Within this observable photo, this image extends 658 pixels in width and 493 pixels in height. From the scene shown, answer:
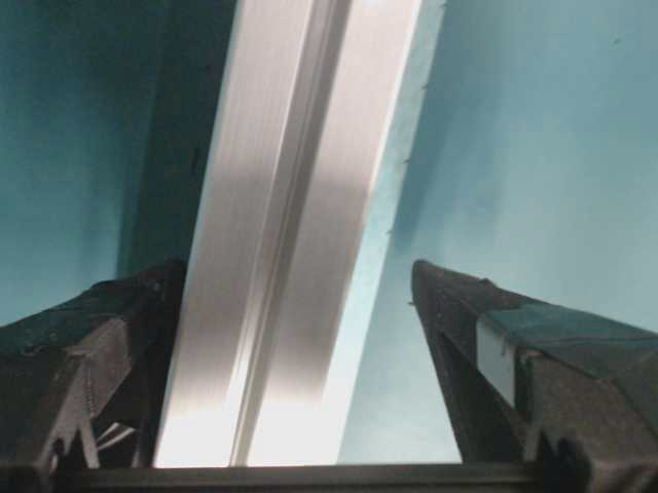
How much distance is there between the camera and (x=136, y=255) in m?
0.178

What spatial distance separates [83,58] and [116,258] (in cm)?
5.2

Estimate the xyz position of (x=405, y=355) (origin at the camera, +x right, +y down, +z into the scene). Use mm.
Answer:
(25, 32, 186)

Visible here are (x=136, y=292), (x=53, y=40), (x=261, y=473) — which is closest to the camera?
(x=261, y=473)

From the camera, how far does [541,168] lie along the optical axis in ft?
0.582

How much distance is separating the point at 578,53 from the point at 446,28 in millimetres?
36

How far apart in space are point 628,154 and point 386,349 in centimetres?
8.6

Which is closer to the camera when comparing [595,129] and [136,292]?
[136,292]

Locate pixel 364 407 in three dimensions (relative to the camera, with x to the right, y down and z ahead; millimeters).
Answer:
(14, 48, 192)

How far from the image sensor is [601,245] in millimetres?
185

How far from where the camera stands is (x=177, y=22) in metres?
0.175

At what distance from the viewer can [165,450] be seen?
131mm

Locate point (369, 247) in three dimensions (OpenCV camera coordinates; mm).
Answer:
(15, 1, 181)

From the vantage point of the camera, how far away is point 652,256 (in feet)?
0.616

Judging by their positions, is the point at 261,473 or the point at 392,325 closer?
the point at 261,473

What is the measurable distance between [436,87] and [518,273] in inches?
2.26

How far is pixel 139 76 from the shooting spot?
6.63 inches

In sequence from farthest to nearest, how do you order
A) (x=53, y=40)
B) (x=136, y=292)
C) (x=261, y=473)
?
(x=53, y=40) > (x=136, y=292) > (x=261, y=473)

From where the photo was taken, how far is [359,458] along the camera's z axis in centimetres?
19.5

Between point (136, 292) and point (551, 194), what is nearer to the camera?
point (136, 292)

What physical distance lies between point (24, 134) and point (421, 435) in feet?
0.452

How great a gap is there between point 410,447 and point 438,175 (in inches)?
3.19

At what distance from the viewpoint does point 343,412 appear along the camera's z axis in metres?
0.192
